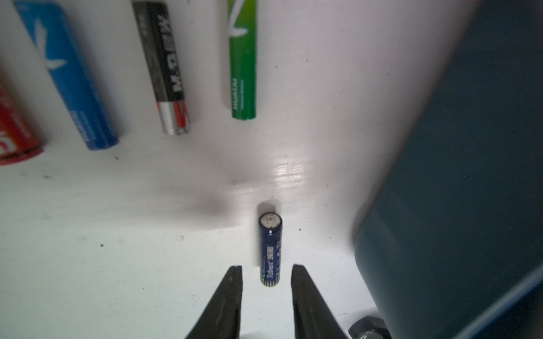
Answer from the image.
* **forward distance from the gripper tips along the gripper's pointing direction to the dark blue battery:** 1.4 cm
